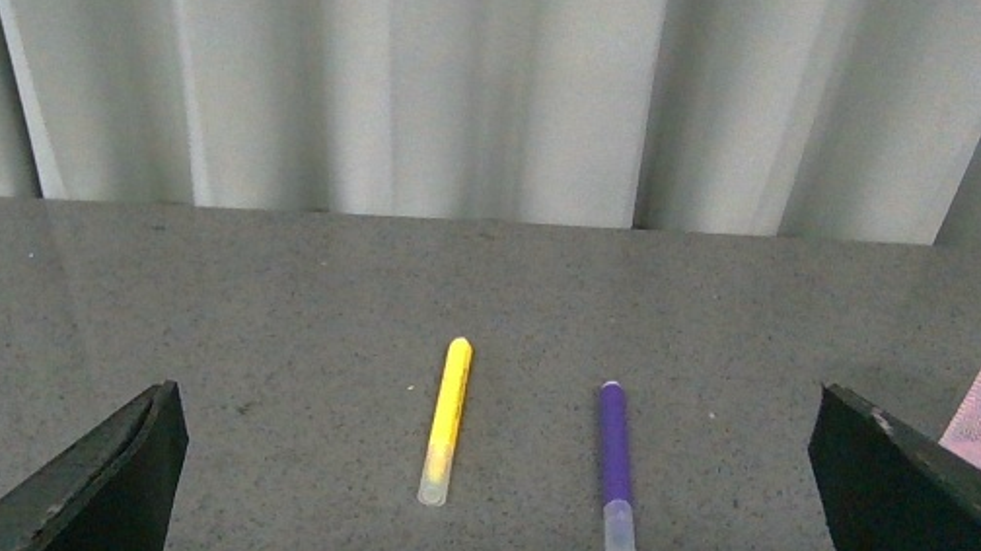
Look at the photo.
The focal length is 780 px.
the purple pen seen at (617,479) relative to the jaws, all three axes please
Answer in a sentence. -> Expressed in the hand's own frame, the displacement to the purple pen seen at (617,479) is 100 millimeters right, 251 millimeters down and 228 millimeters forward.
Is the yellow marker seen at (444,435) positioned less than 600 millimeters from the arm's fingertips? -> yes
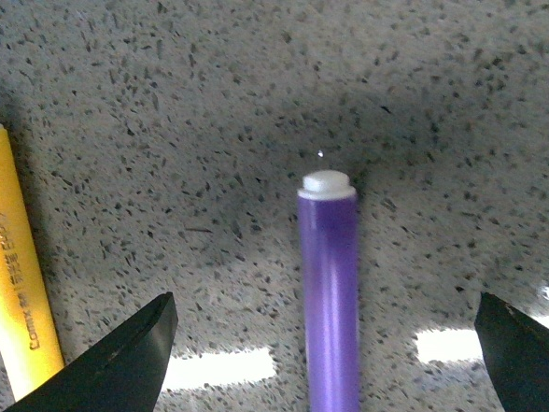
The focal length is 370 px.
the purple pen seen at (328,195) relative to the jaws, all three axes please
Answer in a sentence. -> Expressed in the hand's own frame, the displacement to the purple pen seen at (328,195) is 1 millimeter right, 30 millimeters up and 9 millimeters forward.
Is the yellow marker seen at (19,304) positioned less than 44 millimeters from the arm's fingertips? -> no
